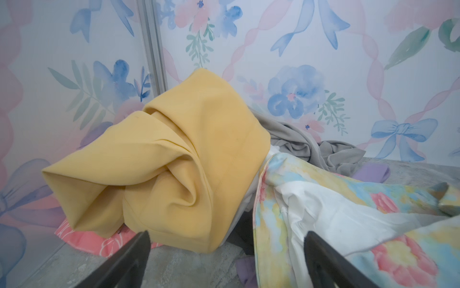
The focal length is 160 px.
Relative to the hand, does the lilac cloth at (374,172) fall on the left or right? right
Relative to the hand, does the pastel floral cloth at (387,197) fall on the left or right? right
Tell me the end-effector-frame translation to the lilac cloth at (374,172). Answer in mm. right: 242, then down: 62, then forward: 151
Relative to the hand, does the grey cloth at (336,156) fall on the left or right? right
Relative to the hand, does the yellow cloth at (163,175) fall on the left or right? left
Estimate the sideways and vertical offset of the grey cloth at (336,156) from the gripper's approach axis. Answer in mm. right: 272, then down: 106
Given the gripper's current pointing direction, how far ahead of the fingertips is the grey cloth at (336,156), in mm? 276
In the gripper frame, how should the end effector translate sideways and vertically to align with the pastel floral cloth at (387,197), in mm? right: 210, then down: 58
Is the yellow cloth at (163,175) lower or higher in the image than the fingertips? higher
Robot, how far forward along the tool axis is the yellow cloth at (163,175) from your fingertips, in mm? 88
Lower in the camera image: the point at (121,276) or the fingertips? the point at (121,276)
